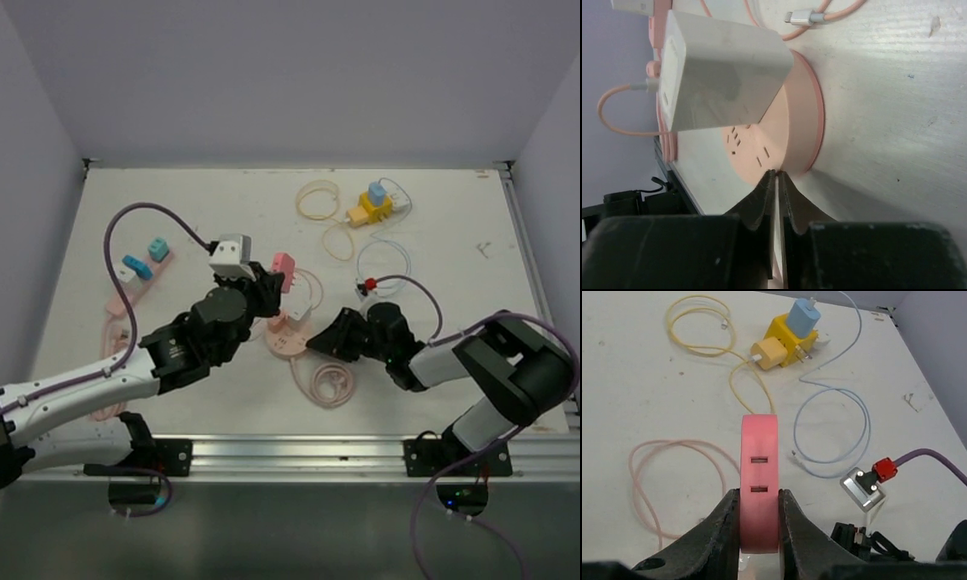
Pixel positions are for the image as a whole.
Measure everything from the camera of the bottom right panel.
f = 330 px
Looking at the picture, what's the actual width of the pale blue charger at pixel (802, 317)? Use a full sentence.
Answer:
A gripper closing on the pale blue charger at pixel (802, 317) needs an opening of about 4.4 cm.
